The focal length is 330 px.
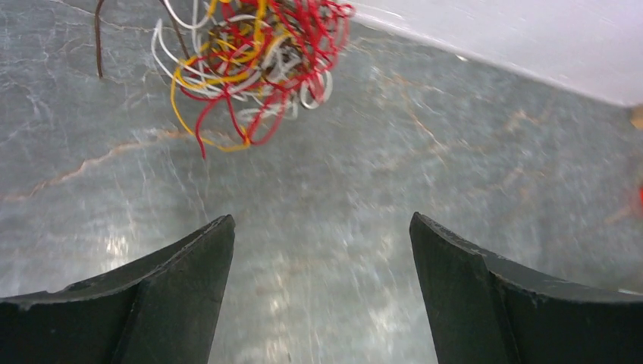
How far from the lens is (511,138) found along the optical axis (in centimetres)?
36.8

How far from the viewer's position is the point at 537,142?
0.387 m

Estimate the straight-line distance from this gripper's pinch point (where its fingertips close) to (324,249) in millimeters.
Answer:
128

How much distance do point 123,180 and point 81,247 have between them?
0.048m

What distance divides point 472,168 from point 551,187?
0.458 feet

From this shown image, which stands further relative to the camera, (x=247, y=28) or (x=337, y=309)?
(x=337, y=309)

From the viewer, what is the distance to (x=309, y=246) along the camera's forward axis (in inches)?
10.49

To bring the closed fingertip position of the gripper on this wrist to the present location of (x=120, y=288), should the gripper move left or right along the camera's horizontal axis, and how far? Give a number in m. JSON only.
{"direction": "left", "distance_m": 0.043}

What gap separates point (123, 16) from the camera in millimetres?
210

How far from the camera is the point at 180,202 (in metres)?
0.226

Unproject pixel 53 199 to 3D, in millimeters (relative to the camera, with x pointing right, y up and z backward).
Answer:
(-166, -10, -197)

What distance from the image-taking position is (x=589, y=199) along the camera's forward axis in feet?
1.429

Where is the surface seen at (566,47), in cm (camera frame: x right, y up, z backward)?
(23.7, 13.3, -31.9)

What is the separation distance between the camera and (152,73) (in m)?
0.218

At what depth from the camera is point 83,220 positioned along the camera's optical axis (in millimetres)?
203

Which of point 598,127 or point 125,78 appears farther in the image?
point 598,127

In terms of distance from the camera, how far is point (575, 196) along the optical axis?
42.2 cm

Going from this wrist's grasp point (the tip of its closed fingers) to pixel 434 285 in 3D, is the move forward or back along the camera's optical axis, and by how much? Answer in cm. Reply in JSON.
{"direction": "back", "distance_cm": 3.2}

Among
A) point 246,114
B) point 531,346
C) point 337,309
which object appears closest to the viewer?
point 531,346

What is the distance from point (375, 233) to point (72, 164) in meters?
0.229

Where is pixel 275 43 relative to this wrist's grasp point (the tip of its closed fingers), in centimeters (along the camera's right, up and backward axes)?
(-2.9, 10.5, -5.1)

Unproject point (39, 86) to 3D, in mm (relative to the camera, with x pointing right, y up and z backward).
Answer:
(-172, 57, -193)

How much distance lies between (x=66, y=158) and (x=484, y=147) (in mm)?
363

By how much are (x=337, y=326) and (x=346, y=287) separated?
33 mm

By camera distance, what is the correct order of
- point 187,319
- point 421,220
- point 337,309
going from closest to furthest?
point 187,319
point 421,220
point 337,309

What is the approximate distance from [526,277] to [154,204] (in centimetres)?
21.7

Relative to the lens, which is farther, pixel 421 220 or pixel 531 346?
pixel 421 220
